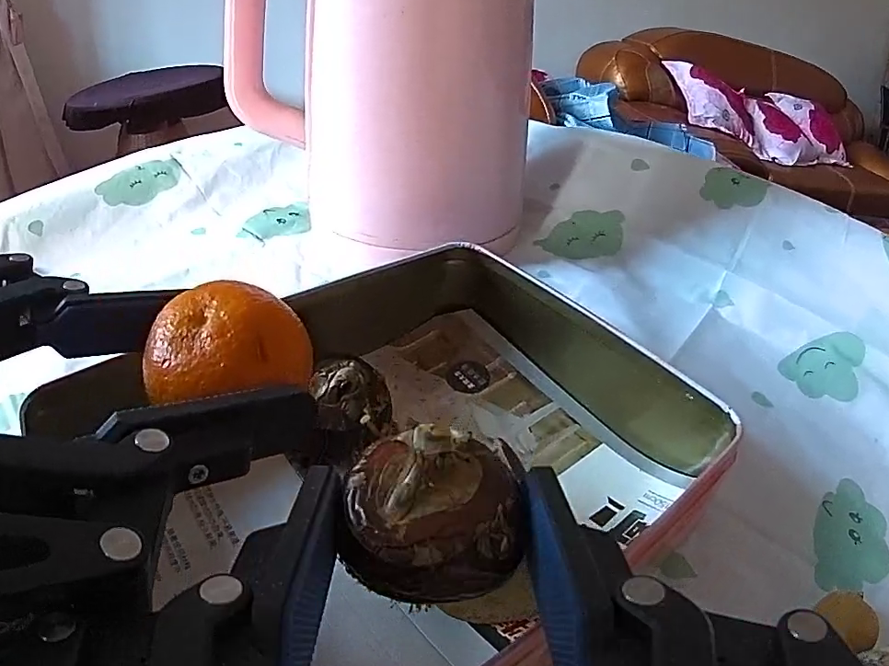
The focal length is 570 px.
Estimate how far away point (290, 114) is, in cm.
33.3
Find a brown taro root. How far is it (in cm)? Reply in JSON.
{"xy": [432, 501], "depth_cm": 10.3}
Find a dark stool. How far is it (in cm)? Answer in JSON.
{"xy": [151, 103], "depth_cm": 157.6}
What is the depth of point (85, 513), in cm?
8.3
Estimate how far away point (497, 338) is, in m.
0.257
